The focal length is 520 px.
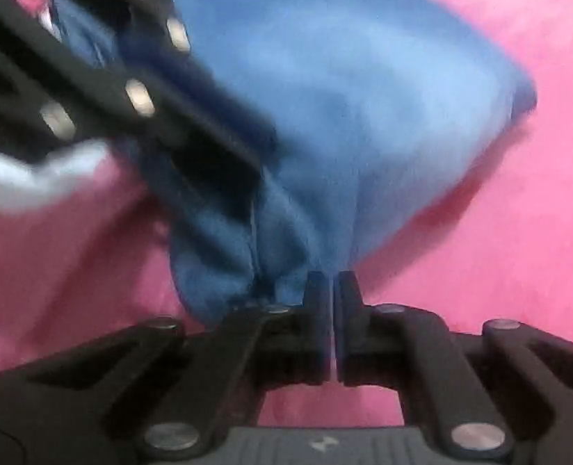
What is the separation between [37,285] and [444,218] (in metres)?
0.15

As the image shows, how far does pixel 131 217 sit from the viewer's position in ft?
0.62

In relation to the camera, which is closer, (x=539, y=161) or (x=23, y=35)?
(x=23, y=35)

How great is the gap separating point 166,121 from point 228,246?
3.7 cm

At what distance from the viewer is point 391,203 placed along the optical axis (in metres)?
0.14

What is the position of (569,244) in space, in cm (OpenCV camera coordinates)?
(9.3, 0.6, 15.2)

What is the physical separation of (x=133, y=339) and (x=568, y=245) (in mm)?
137

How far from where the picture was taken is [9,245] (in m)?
0.19

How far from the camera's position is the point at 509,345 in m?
0.08

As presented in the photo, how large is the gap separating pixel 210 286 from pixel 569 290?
108 mm

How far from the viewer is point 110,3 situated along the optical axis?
0.13 m

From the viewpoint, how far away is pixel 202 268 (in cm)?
15.1

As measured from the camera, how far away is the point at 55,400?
2.61 inches

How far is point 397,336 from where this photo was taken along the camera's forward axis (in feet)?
0.30

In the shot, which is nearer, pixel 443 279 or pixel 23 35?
pixel 23 35

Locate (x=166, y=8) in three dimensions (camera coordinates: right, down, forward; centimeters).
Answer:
(-3.4, -6.1, 13.0)

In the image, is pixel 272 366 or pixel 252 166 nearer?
pixel 272 366

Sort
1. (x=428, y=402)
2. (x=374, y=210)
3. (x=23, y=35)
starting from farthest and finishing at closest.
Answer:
(x=374, y=210) → (x=23, y=35) → (x=428, y=402)

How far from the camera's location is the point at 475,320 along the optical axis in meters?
0.14

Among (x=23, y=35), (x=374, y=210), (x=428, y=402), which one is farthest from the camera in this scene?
(x=374, y=210)

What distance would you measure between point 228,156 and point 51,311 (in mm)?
88

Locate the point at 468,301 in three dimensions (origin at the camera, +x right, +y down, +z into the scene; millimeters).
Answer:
(54, 21, 148)

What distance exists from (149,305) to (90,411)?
0.10m
